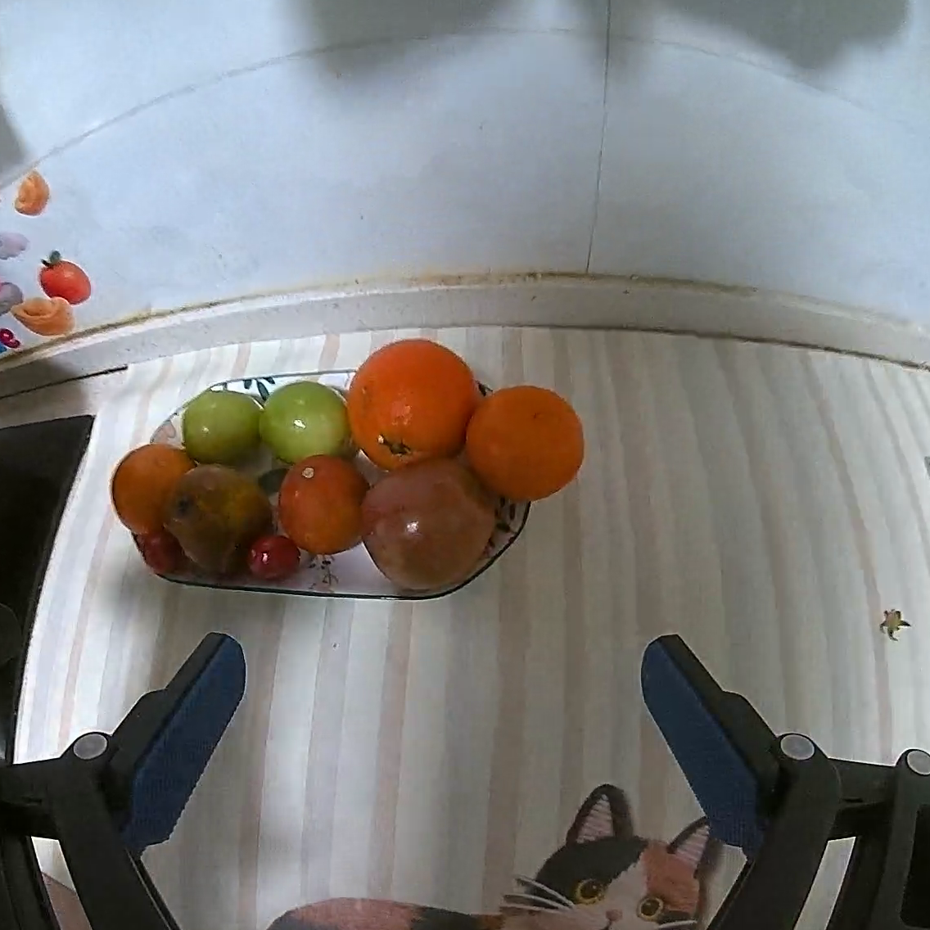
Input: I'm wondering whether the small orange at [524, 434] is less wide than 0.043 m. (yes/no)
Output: no
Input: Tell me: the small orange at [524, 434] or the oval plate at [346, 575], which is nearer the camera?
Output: the small orange
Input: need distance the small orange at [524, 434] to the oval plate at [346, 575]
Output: approximately 130 mm
